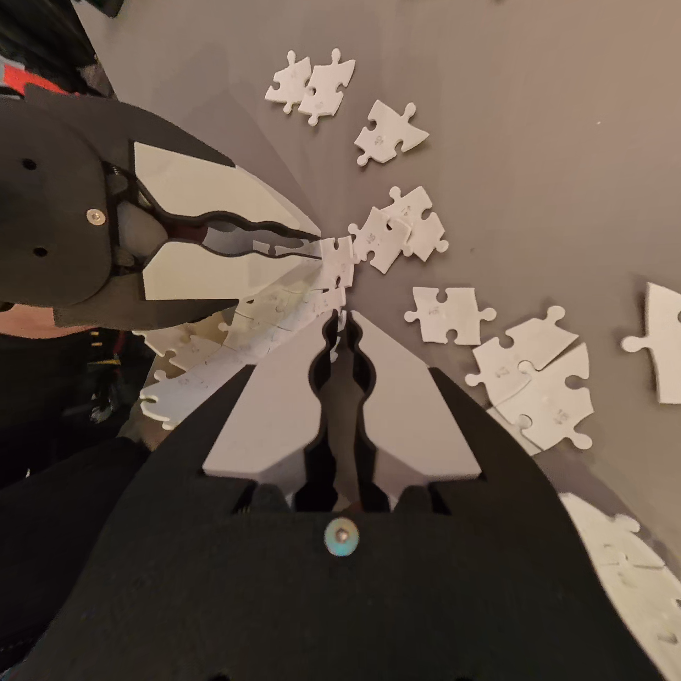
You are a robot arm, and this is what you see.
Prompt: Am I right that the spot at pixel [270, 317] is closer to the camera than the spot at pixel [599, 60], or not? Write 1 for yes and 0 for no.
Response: 0

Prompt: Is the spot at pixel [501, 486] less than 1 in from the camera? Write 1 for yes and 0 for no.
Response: 0

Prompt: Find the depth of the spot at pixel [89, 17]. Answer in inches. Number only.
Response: 16.4

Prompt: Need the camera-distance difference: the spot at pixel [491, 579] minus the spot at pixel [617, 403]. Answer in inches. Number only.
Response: -2.4

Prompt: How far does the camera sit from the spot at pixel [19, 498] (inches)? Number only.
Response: 8.3

